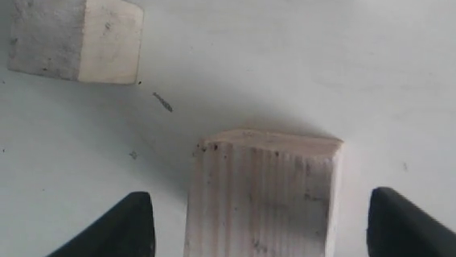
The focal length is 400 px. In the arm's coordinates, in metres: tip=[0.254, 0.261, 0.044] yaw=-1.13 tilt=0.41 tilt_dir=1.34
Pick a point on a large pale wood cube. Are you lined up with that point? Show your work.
Large pale wood cube: at (76, 33)
Spot straight below the gripper: (271, 206)
Offset right in the image: about -0.090 m
Offset up in the image: about 0.058 m
Image right, in the arm's axes = (cos(yaw), sin(yaw)) = (cos(-1.13), sin(-1.13)) = (0.427, -0.904)
Image up, in the arm's axes = (-sin(yaw), cos(yaw)) = (0.904, 0.427)
Move = offset right * image right + offset up * image up = -0.090 * (0.427, -0.904) + 0.058 * (0.904, 0.427) = (0.014, 0.106) m
Target = tip + move = (0.254, 0.261) + (0.014, 0.106) = (0.268, 0.367) m
Length of the move = sqrt(0.014^2 + 0.106^2) = 0.107 m
Lined up (within 0.02 m)? 0.107 >= 0.02, so no
